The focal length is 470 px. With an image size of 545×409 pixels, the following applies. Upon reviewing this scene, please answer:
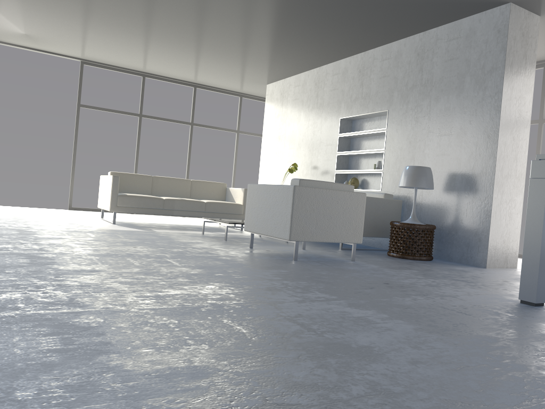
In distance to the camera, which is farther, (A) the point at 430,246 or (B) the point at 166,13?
(B) the point at 166,13

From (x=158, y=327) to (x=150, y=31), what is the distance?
17.6ft

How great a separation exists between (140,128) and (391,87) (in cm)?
461

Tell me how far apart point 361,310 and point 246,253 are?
6.17ft

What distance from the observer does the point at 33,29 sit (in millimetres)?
6461

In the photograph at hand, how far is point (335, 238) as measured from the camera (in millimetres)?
3909

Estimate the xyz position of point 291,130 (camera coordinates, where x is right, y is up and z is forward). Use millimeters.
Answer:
(312, 1192, 7580)

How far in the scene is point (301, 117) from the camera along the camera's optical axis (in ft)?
24.2

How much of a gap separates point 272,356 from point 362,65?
5.42 m

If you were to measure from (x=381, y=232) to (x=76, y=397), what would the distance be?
14.8 feet

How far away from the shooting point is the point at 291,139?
7.57 metres

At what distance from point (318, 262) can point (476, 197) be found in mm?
1902

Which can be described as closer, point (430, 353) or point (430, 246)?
point (430, 353)

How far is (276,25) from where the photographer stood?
18.1ft

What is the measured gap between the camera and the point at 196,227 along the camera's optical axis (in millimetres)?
6490

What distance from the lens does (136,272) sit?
2.59 meters

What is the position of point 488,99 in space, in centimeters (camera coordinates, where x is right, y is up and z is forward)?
(208, 101, 455)

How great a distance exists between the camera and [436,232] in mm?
4971

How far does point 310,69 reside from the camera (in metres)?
7.21

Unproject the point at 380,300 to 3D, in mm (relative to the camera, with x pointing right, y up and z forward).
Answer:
(554, -491, 2425)

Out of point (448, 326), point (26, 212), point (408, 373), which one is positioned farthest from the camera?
point (26, 212)

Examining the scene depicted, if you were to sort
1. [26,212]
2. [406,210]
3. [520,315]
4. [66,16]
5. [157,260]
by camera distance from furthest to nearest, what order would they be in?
[26,212], [66,16], [406,210], [157,260], [520,315]

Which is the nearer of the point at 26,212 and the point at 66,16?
the point at 66,16
